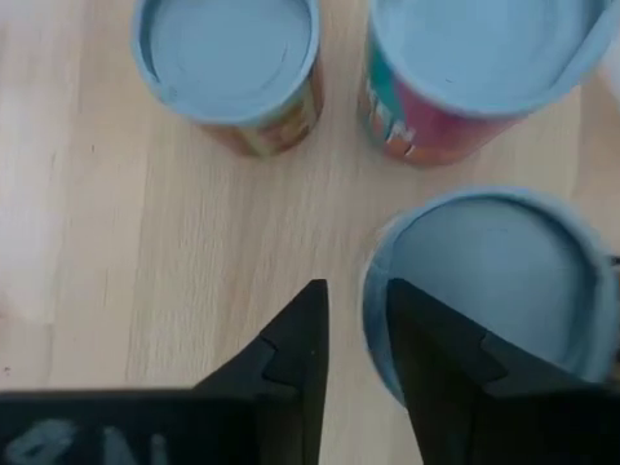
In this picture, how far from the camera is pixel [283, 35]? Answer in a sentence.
I'd estimate 0.142m.
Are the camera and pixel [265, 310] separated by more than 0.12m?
Yes.
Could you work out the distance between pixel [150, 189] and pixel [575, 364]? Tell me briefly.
Approximately 0.209m.
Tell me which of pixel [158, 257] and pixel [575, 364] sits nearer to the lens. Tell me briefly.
Pixel [575, 364], I think.
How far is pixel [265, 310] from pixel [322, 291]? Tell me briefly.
~0.122m
